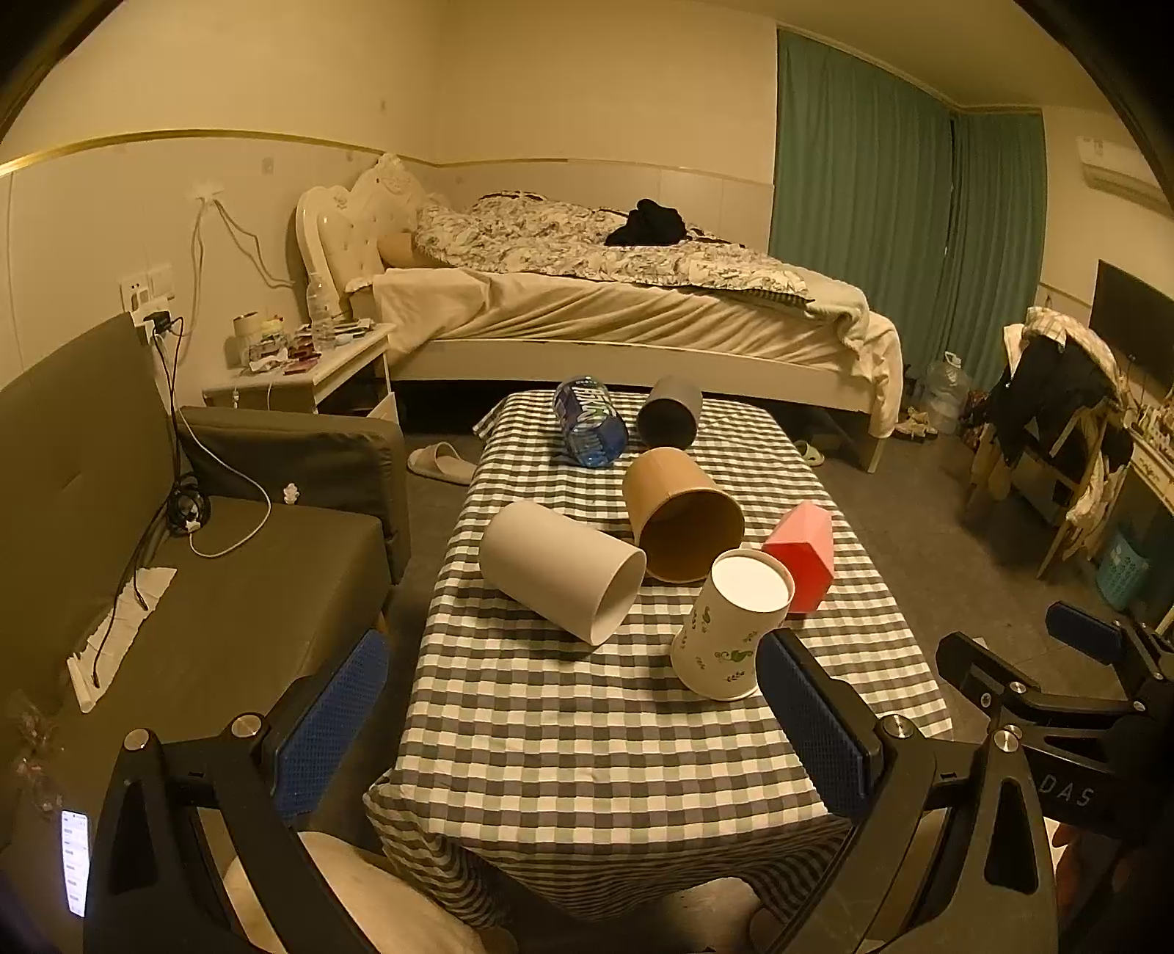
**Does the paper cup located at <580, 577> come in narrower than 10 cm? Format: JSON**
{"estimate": true}

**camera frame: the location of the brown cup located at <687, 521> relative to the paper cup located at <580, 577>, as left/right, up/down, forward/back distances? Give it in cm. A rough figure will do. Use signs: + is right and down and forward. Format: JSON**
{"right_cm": 10, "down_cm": -3, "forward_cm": 12}

